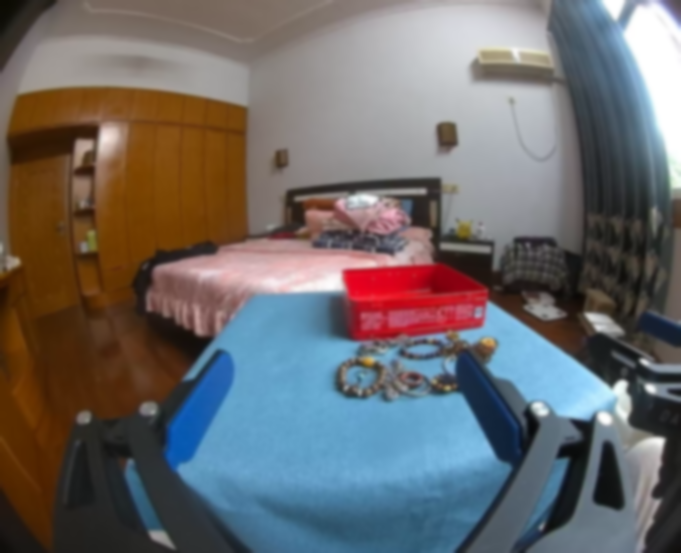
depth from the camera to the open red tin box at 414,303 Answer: Roughly 1.3 feet.
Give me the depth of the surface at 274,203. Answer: Roughly 11.7 feet.
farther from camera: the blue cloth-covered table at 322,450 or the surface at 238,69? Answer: The surface at 238,69.
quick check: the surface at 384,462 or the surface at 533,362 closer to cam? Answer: The surface at 384,462.
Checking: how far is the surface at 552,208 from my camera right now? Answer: Roughly 6.2 feet.
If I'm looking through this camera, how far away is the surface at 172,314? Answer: Roughly 4.4 feet.
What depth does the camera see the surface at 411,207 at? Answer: Roughly 8.3 feet.
